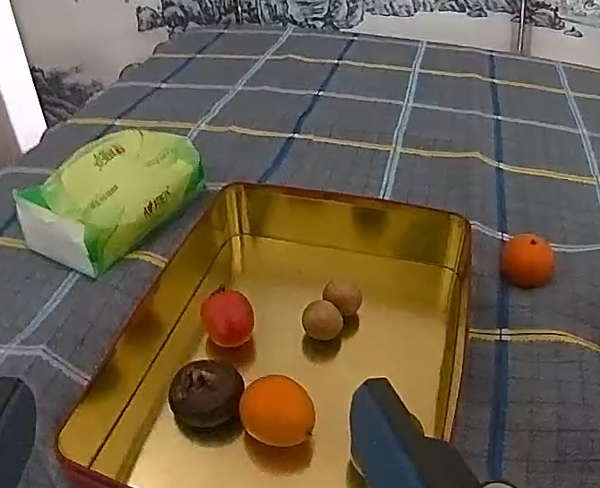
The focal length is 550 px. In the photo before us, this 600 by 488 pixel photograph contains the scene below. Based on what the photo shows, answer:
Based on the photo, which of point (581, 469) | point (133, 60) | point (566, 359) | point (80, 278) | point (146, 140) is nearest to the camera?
point (581, 469)

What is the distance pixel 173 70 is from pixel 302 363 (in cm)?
52.3

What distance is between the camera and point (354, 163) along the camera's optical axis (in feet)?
1.650

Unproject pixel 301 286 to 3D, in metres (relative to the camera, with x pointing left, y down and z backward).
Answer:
(-0.001, 0.029, -0.379)

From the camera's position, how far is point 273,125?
567 millimetres

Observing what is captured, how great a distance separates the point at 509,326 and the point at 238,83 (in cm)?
45.8

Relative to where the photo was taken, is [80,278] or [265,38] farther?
[265,38]

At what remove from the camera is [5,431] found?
0.085m

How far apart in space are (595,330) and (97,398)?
0.317 m

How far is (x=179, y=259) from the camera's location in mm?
332

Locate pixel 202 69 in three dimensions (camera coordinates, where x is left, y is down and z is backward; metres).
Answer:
(0.125, -0.235, -0.706)

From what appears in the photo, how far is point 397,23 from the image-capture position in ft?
2.867

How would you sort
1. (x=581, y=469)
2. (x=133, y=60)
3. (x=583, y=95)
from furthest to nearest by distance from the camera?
(x=133, y=60), (x=583, y=95), (x=581, y=469)

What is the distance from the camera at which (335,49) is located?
2.461 ft

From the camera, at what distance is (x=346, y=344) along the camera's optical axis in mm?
339

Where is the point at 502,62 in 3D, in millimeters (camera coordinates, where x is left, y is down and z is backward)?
(-295, -250, -714)

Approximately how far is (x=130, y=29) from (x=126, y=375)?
0.856m

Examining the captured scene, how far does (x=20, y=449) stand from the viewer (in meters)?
0.090

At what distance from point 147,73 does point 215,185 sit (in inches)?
12.64

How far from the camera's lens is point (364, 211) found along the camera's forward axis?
0.377 m

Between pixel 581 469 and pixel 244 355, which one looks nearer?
pixel 581 469

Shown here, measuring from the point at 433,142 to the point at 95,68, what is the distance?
782 millimetres

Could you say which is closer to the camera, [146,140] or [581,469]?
[581,469]
